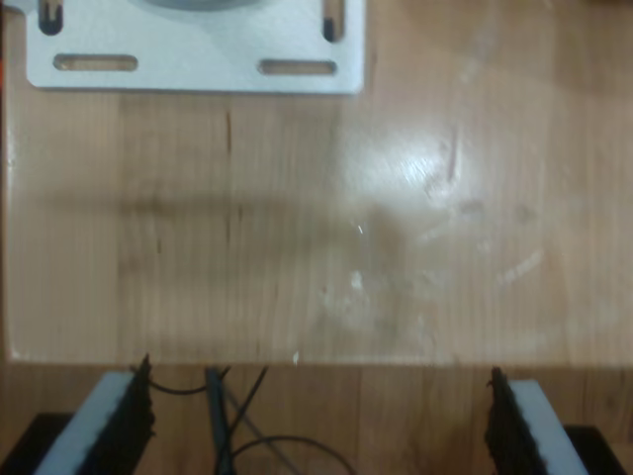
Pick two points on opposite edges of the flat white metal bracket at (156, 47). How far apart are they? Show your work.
True size ≈ 12.6 cm
Edges: (26, 47), (364, 47)
Size in the image = 364 - 26 = 338 px
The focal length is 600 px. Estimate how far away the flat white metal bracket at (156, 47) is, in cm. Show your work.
Distance = focal length × true size / size in the image = 600 × 12.6 / 338 = 22.4 cm
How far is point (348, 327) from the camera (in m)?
0.247
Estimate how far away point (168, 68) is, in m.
0.227
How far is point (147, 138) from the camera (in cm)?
23.3
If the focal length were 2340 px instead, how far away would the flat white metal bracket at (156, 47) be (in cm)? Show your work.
Distance = focal length × true size / size in the image = 2340 × 12.6 / 338 = 87.2 cm
